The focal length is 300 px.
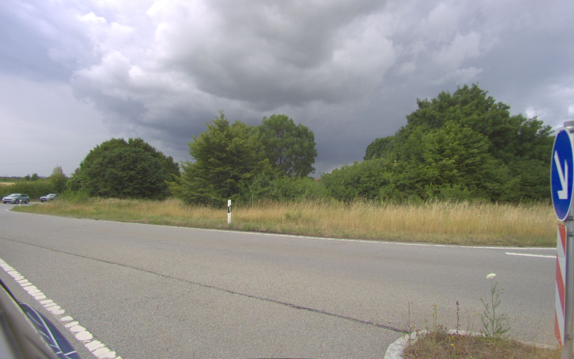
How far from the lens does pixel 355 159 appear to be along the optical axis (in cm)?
2326

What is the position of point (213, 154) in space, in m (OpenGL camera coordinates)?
(-4.64, 1.57, -20.10)

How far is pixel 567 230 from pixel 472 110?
54.2 feet

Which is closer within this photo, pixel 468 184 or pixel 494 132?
pixel 468 184

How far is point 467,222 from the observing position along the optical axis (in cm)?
1140

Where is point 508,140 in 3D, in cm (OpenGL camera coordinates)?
(1785, 290, -2353)

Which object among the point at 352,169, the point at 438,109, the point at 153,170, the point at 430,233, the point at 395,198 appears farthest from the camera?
the point at 153,170

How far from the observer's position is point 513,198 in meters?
20.9

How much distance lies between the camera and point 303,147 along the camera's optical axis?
25.8 metres

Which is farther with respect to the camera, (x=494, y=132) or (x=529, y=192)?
(x=494, y=132)

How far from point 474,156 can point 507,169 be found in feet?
7.29

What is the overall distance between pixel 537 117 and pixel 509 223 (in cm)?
2053

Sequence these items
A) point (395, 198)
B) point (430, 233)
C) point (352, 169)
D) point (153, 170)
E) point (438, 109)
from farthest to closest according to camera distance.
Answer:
point (153, 170) > point (438, 109) > point (352, 169) > point (395, 198) > point (430, 233)

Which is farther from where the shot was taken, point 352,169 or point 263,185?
point 352,169

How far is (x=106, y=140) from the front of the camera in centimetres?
4181

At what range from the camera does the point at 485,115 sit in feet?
76.2

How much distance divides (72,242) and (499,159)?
84.8 feet

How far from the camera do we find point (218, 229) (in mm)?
11059

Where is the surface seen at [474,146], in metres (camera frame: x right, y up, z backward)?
(13.84, 2.22, -21.54)

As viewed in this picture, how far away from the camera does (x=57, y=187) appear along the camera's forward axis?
69391 mm

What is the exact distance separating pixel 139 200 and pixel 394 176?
25596 millimetres

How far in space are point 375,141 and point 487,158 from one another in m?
24.7

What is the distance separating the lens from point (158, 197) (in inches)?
1323
